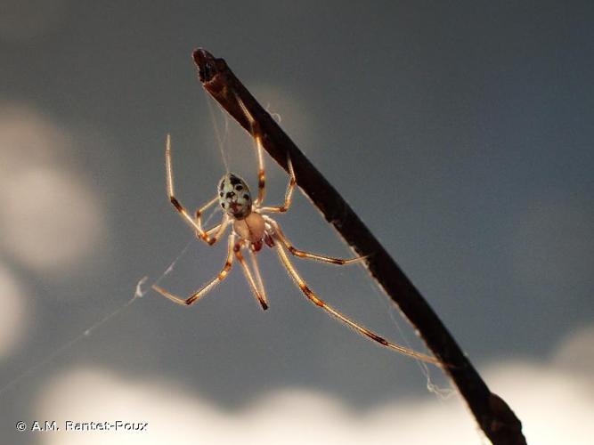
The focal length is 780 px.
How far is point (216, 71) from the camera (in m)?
0.017
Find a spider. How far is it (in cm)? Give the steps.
Pixel: (259, 237)
Opposite edges: (166, 157), (438, 365)
Span in pixels = sqrt((438 - 166)^2 + (365 - 157)^2) = 342 px
Physical span: about 1.3 cm
Depth = focal length * physical span / span in pixels = 780 * 1.3 / 342 = 3.0 cm
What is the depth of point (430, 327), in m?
0.017
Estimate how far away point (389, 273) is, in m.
0.017
